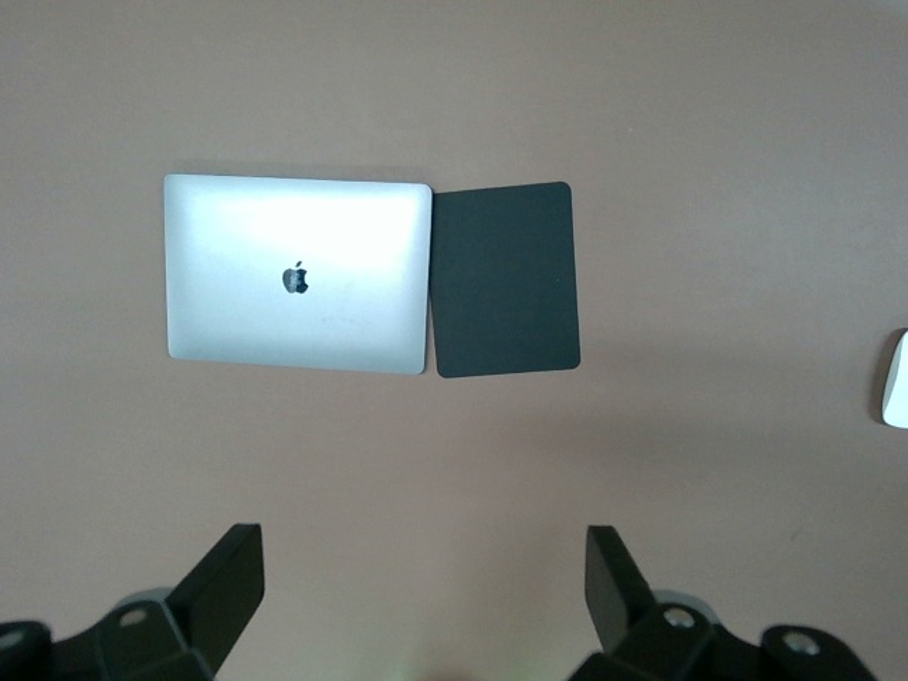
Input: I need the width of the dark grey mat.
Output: It measures about 16.1 centimetres.
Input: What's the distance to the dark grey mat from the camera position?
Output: Close to 61.5 centimetres.
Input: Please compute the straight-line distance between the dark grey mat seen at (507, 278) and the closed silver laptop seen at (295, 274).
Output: Estimated: 23.8 centimetres.
